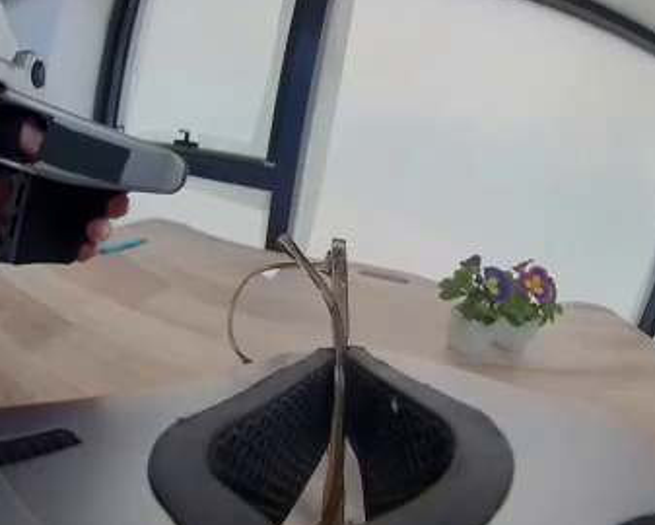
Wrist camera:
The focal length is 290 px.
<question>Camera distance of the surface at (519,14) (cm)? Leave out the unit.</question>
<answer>69.6</answer>
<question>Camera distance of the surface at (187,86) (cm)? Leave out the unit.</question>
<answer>96.2</answer>
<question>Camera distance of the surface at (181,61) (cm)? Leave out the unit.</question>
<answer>92.7</answer>
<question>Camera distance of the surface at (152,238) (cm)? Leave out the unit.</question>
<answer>65.9</answer>
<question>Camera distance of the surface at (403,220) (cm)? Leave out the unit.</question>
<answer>103.6</answer>
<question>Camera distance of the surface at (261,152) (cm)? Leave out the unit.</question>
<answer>100.5</answer>
